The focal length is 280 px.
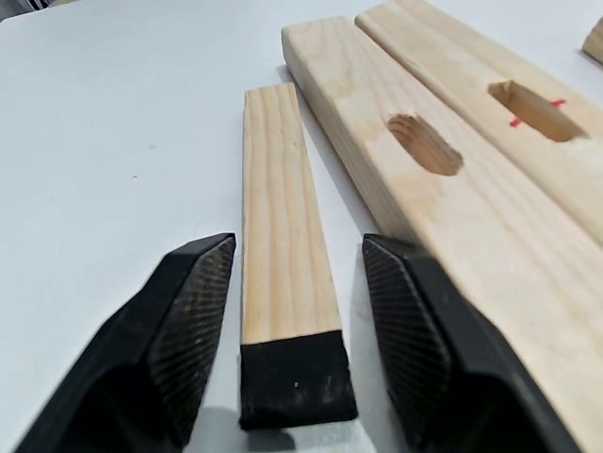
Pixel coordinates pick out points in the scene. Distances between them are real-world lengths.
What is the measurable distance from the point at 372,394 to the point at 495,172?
0.08m

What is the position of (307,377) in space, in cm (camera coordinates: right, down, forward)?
(0.2, 3.5, 7.0)

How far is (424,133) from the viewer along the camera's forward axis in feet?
0.36

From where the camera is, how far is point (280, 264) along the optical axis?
0.295 ft

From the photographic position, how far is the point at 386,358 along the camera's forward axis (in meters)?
0.08

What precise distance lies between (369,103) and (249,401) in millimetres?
116

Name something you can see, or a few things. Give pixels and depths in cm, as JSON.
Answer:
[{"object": "short crossbar", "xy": [282, 216], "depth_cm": 9.7}]

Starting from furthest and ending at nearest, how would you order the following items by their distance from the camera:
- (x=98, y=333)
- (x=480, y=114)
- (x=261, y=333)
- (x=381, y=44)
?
(x=381, y=44)
(x=480, y=114)
(x=261, y=333)
(x=98, y=333)

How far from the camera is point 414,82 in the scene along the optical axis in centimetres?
12.6

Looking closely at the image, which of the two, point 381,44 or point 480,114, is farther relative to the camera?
point 381,44

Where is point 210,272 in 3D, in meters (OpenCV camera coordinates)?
(-0.024, 0.011, 0.078)

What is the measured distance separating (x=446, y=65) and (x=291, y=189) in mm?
96

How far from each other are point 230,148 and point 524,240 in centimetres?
12.5

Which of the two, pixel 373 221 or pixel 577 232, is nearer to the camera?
pixel 577 232

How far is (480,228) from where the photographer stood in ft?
0.27

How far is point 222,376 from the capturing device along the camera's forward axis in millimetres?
87

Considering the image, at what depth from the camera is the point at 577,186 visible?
88mm

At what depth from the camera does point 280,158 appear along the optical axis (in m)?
0.11
